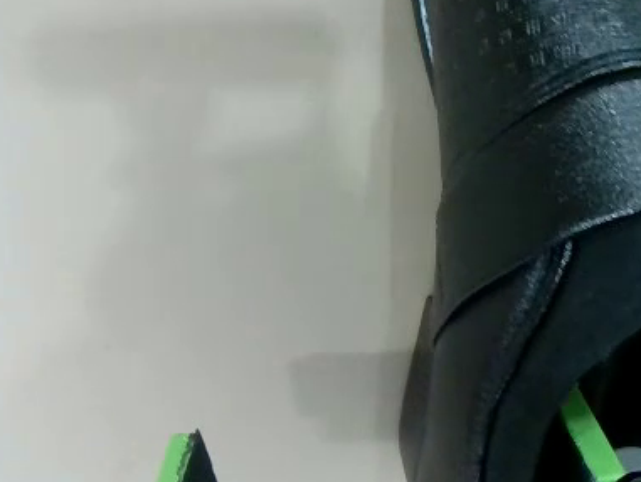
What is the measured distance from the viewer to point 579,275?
8.9cm

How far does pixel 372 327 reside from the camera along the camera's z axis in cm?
18.1

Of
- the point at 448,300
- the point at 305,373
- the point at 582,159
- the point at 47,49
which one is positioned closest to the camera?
the point at 582,159

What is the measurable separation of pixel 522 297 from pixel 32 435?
163mm

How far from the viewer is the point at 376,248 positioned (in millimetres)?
173

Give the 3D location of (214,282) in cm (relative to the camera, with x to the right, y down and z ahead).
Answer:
(-3.0, 1.2, 17.1)

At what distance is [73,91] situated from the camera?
150 mm

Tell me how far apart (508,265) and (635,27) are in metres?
0.050

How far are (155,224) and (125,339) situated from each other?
3.7cm

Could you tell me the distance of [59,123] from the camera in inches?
5.98

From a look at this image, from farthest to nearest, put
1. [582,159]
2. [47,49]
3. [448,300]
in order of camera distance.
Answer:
[47,49], [448,300], [582,159]

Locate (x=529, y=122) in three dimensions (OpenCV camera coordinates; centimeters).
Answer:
(3.6, -2.1, 10.0)

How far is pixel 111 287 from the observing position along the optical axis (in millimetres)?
167

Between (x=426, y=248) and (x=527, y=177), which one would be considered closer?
(x=527, y=177)

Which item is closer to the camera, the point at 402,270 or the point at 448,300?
the point at 448,300

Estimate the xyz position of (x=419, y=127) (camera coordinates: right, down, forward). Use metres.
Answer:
(0.027, -0.031, 0.164)

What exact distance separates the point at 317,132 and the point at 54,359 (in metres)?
0.104

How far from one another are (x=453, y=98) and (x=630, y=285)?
0.054 m

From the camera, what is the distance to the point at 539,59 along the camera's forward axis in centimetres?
10.0

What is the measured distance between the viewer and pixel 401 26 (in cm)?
15.5

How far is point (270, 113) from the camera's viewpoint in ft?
0.519

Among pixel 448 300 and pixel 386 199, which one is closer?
pixel 448 300

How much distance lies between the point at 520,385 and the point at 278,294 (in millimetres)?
91
